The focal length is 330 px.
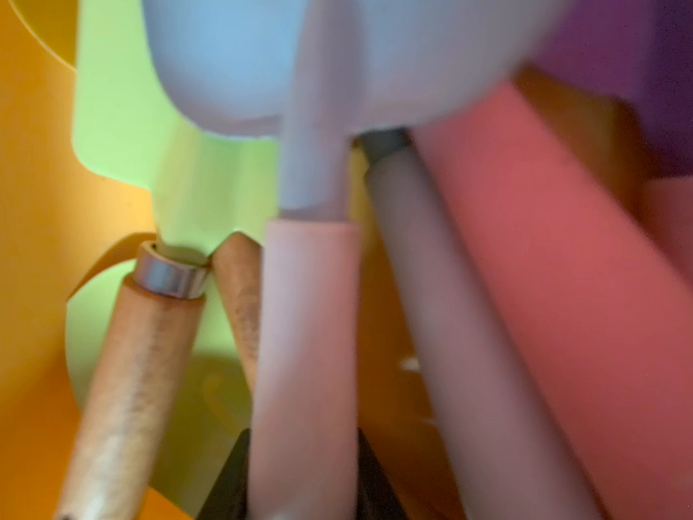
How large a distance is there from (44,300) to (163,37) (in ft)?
0.329

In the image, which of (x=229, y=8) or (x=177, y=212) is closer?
(x=229, y=8)

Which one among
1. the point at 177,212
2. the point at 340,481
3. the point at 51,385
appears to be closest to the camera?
the point at 340,481

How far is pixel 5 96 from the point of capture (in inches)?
3.31

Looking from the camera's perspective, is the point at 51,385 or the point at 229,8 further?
the point at 51,385

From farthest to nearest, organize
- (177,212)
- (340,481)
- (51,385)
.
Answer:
(51,385), (177,212), (340,481)

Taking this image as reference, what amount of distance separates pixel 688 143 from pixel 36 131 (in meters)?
0.166

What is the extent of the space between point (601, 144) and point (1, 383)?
0.582ft

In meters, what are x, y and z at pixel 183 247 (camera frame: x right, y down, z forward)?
(-0.045, -0.003, 0.085)

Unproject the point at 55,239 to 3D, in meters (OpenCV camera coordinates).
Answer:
(-0.104, -0.007, 0.104)

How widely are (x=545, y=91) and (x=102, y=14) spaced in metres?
0.104

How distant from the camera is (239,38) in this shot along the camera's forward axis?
0.213ft

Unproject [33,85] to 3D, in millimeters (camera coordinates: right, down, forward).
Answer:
(-98, -51, 89)

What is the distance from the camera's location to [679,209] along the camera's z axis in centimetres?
7.3

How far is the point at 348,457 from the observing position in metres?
0.064

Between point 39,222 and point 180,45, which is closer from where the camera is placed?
point 180,45

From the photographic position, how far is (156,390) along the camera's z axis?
0.080 m

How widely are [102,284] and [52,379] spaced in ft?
0.152

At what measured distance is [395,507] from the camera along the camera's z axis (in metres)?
0.068

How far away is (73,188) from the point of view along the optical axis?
4.06 inches

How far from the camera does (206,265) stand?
8.7 cm

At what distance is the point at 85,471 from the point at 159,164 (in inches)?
3.08

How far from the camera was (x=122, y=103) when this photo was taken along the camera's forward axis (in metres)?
0.079
